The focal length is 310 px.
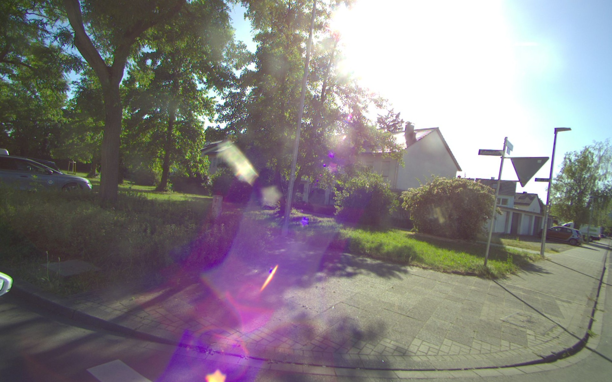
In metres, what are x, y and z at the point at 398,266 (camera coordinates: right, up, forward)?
(2.25, -1.59, 7.73)

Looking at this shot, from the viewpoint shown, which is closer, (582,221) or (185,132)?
(185,132)

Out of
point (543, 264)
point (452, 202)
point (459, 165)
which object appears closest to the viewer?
point (543, 264)

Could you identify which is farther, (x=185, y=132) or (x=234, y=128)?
(x=185, y=132)

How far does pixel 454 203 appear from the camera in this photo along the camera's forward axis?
48.4 feet

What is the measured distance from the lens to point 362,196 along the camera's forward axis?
714 inches

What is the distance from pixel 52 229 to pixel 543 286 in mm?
10313

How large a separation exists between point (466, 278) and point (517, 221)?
3132 centimetres

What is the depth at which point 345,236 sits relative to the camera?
1044 cm

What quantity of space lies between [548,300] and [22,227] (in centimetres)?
957

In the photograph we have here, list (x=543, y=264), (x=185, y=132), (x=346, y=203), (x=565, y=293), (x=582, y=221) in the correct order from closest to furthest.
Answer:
(x=565, y=293)
(x=543, y=264)
(x=346, y=203)
(x=185, y=132)
(x=582, y=221)

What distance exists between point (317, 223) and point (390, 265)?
673cm

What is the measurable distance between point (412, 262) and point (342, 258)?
71.4 inches

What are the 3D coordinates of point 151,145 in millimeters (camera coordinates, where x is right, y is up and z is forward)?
(-11780, 3910, 23757)

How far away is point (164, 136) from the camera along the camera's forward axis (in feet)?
81.1

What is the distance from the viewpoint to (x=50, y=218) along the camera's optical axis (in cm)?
504

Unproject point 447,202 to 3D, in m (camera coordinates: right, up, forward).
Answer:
(6.47, -0.15, 14.50)

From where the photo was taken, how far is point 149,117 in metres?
26.2

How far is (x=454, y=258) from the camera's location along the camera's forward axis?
350 inches

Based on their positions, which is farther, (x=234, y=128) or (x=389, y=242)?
(x=234, y=128)

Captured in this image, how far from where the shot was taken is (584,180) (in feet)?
128

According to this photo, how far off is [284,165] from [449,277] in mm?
9071

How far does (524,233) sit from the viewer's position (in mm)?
34160
